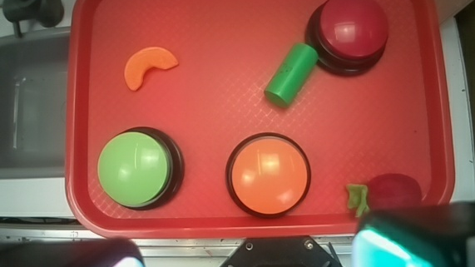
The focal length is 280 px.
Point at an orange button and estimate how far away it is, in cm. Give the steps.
Pixel: (269, 174)
Opposite edges: (227, 175), (310, 175)
Size in pixels = 310 - 227 = 83 px
True size ≈ 8.0 cm
Distance from the camera = focal length * true size / size in pixels = 280 * 8.0 / 83 = 27.0 cm
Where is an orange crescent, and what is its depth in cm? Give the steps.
Pixel: (150, 66)
Opposite edges: (124, 78), (169, 51)
Size in pixels = sqrt((169 - 124)^2 + (78 - 51)^2) = 52 px
True size ≈ 5.7 cm
Distance from the camera = focal length * true size / size in pixels = 280 * 5.7 / 52 = 30.7 cm
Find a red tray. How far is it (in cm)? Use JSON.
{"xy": [433, 76], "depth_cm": 29.5}
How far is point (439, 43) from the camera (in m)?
0.297
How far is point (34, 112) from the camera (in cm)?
30.3
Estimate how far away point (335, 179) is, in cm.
29.3
